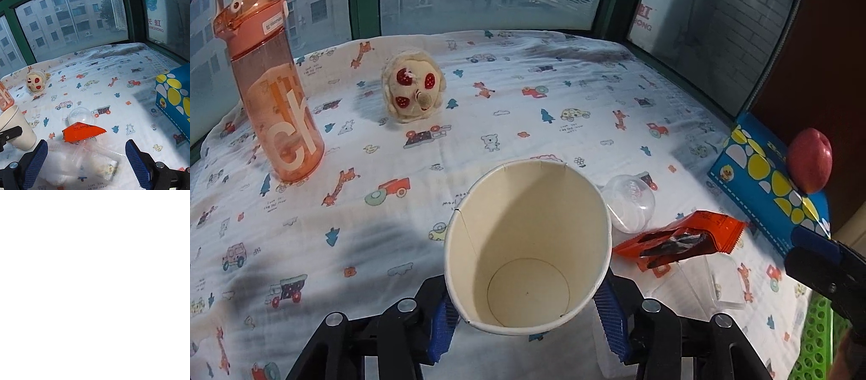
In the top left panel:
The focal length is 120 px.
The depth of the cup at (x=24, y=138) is nineteen centimetres.
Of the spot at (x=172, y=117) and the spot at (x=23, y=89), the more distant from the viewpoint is the spot at (x=23, y=89).
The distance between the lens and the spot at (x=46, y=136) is twenty-seven centimetres.
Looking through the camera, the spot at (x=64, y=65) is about fifty-seven centimetres away.
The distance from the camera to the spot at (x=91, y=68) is forty-nine centimetres.
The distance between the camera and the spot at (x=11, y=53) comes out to fifty centimetres.
